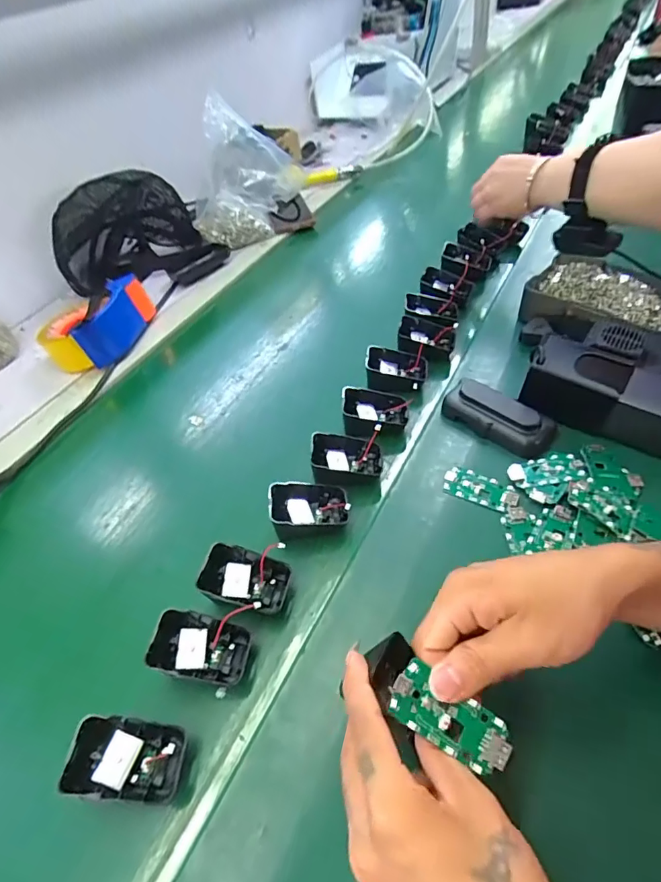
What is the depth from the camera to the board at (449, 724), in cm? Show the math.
Opposite edges: (394, 681), (508, 762)
Physical size across the line of sight ≈ 7.5 cm
Size in the image = √((508 - 394)² + (762 - 681)²) = 140 px
Focal length ≈ 470 px
Depth = focal length × physical size / size in the image = 470 × 7.5 / 140 = 25.2 cm
